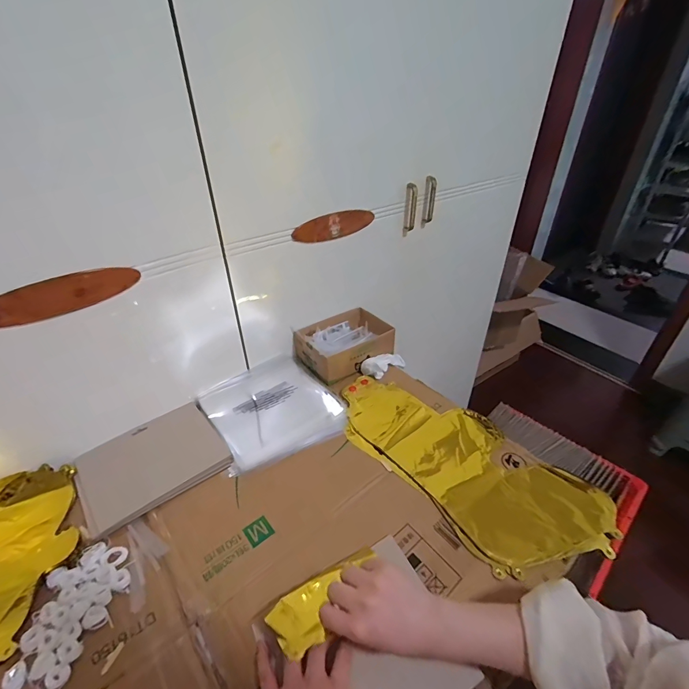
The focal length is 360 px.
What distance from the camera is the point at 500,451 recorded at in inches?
24.47

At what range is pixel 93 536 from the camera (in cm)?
49.3

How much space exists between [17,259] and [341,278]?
1099 mm

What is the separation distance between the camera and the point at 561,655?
328mm

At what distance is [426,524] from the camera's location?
505 mm

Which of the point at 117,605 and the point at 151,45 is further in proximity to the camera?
the point at 151,45

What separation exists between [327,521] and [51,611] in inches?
13.00

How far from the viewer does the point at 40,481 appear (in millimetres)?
548

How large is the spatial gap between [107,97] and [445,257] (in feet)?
3.397

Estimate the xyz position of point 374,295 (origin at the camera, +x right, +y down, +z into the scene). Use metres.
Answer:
(0.126, -0.206, 1.517)

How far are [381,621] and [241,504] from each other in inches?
10.31

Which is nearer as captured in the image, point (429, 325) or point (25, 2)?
point (25, 2)

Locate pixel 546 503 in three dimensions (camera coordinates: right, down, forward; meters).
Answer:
(0.295, 0.232, 0.530)

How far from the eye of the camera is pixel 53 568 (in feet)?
1.464

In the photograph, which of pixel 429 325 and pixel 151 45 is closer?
pixel 151 45

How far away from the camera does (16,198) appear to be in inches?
21.43

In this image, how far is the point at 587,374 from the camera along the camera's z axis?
2014 millimetres

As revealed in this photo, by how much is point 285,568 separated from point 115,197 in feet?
2.077

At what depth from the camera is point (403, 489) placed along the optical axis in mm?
550

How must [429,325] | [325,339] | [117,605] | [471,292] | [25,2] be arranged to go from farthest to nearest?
[429,325], [471,292], [325,339], [25,2], [117,605]

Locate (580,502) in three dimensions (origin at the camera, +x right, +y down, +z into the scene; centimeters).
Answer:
(34.7, 23.3, 53.6)

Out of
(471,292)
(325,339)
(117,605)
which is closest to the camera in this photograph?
(117,605)

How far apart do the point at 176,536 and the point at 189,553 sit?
0.107 feet
